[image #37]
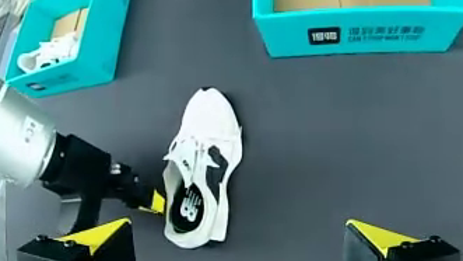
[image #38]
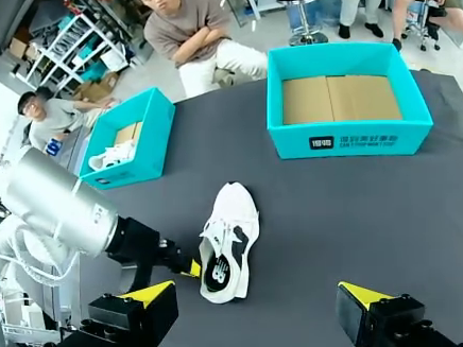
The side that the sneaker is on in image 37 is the left.
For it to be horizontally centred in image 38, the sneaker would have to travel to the right.
